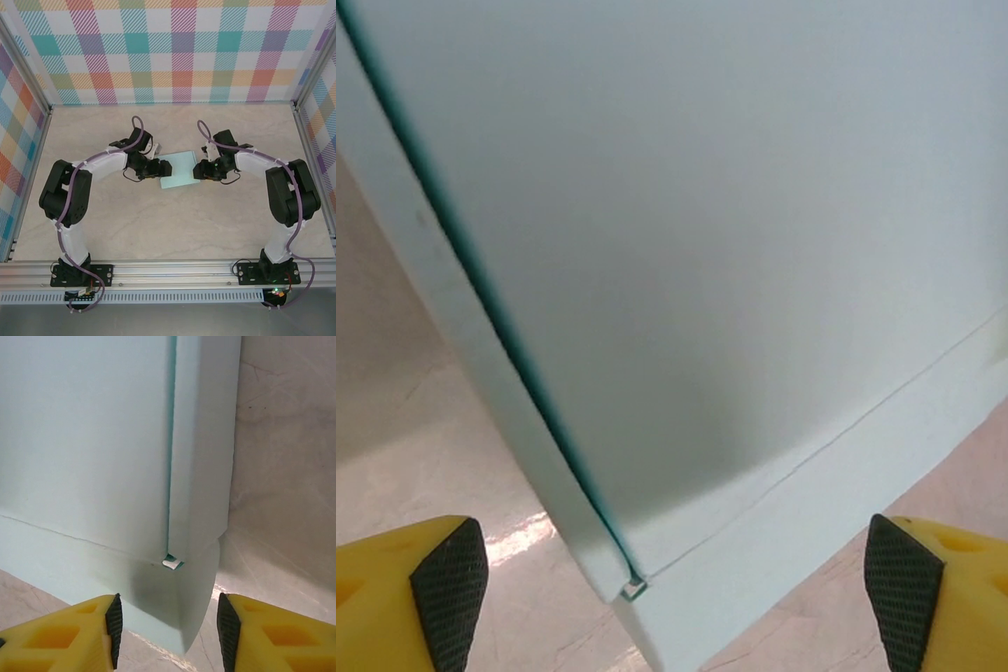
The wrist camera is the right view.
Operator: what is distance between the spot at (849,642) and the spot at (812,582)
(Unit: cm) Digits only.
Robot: 4.0
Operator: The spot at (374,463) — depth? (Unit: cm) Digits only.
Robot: 11.0
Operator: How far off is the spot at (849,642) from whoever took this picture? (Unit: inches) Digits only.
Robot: 7.9
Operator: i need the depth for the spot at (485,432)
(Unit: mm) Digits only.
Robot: 120
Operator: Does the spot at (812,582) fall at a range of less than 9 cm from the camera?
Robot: no
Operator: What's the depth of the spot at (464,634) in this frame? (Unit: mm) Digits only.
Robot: 85
